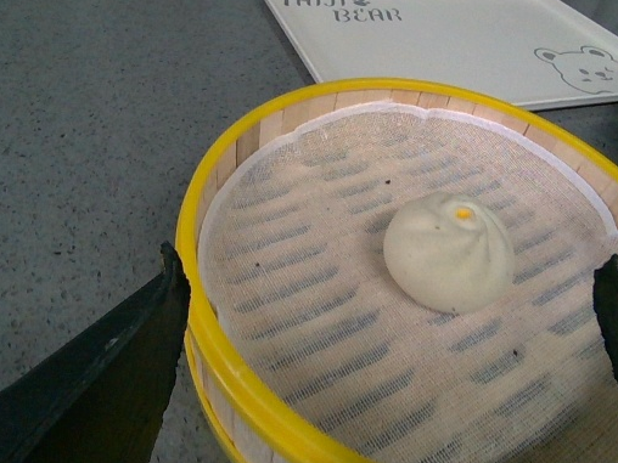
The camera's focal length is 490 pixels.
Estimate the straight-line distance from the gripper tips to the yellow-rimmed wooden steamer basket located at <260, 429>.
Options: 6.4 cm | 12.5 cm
6.4 cm
